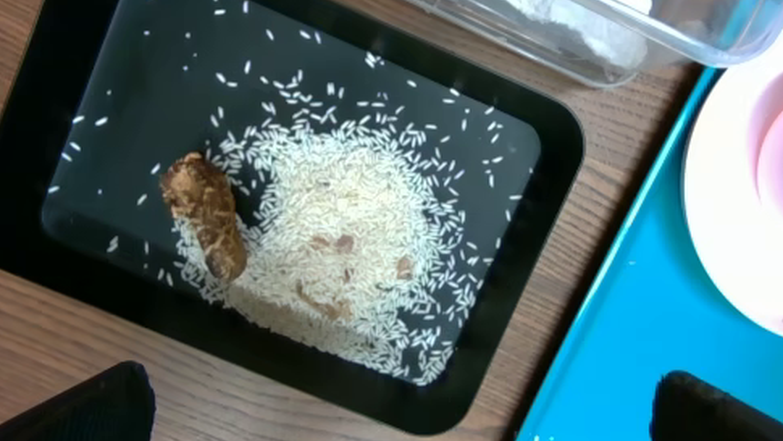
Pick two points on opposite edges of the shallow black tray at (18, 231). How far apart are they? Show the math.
Real size ≈ 27.4 cm
Edges: (20, 72), (527, 277)
Apparent size = √((527 − 20)² + (277 − 72)²) = 547 px
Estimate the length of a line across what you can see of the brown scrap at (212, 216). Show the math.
Real size ≈ 6.4 cm
Edges: (177, 162), (244, 265)
Apparent size = √((244 − 177)² + (265 − 162)²) = 123 px
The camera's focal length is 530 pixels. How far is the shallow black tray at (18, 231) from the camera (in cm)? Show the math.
Depth = focal length × real size ÷ apparent size = 530 × 27.4 ÷ 547 = 26.5 cm
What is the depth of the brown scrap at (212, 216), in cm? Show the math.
Depth = focal length × real size ÷ apparent size = 530 × 6.4 ÷ 123 = 27.6 cm
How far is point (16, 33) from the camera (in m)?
0.285
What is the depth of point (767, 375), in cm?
31.4
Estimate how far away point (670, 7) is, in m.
0.265
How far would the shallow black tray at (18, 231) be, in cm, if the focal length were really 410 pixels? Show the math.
Depth = focal length × real size ÷ apparent size = 410 × 27.4 ÷ 547 = 20.5 cm
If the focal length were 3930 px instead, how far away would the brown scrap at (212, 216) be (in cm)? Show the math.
Depth = focal length × real size ÷ apparent size = 3930 × 6.4 ÷ 123 = 204.5 cm
